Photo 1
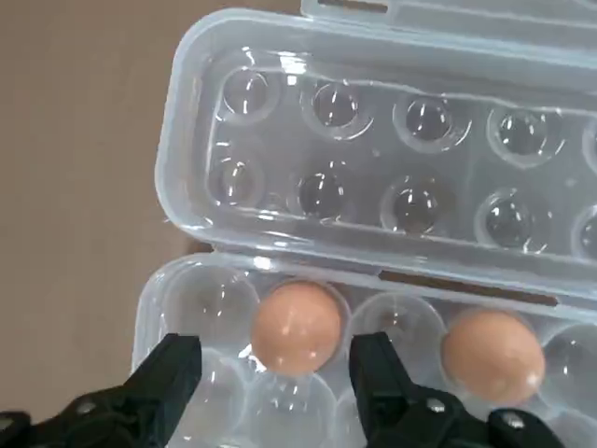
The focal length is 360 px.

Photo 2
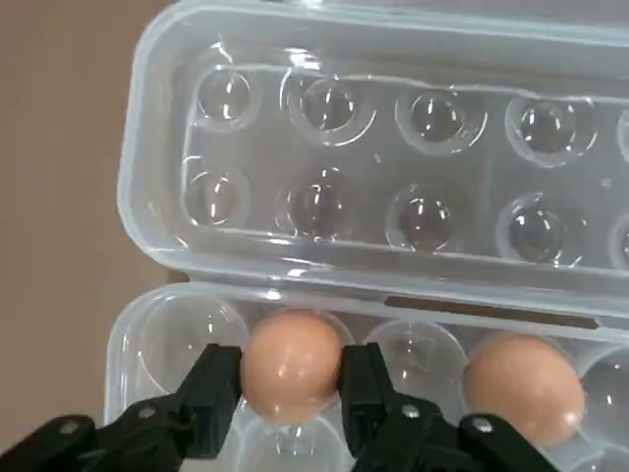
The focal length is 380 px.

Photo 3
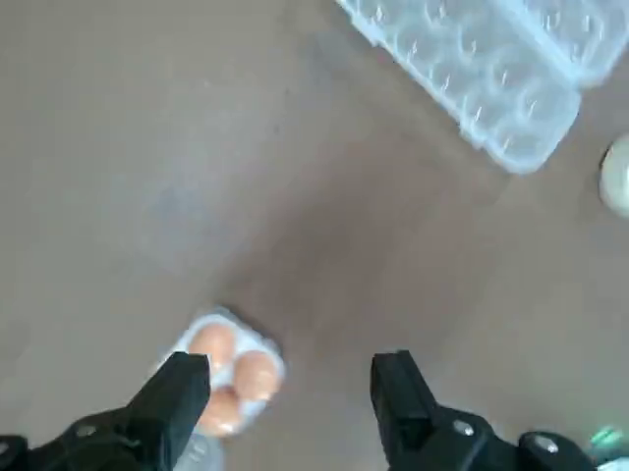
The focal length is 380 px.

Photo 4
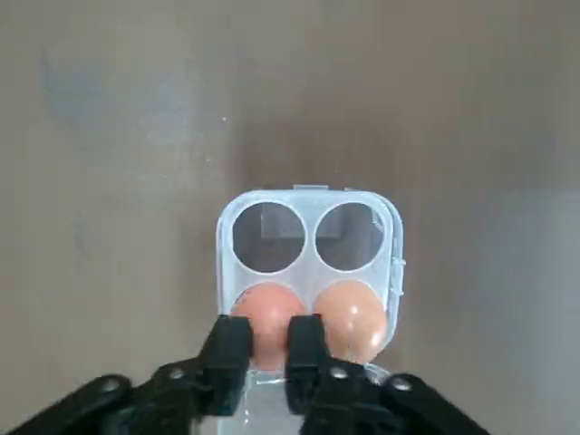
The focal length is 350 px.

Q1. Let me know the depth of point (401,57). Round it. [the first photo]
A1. around 17cm

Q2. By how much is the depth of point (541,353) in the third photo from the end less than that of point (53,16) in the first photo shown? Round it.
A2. 4cm

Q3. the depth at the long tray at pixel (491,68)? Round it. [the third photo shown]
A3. around 38cm

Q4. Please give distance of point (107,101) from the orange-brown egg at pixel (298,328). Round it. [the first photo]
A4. around 16cm

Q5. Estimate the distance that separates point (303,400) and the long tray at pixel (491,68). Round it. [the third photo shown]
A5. around 40cm

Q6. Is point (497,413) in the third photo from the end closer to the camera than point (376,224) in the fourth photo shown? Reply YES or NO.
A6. YES

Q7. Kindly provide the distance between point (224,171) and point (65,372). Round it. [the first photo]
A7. around 16cm

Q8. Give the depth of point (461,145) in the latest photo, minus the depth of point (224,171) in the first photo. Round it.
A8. 4cm

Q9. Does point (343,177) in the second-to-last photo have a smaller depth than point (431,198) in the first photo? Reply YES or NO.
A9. NO

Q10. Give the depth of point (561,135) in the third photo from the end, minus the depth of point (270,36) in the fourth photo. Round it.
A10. -4cm

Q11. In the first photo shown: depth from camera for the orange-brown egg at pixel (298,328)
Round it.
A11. around 16cm

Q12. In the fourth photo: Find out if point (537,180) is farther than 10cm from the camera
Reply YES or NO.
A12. YES

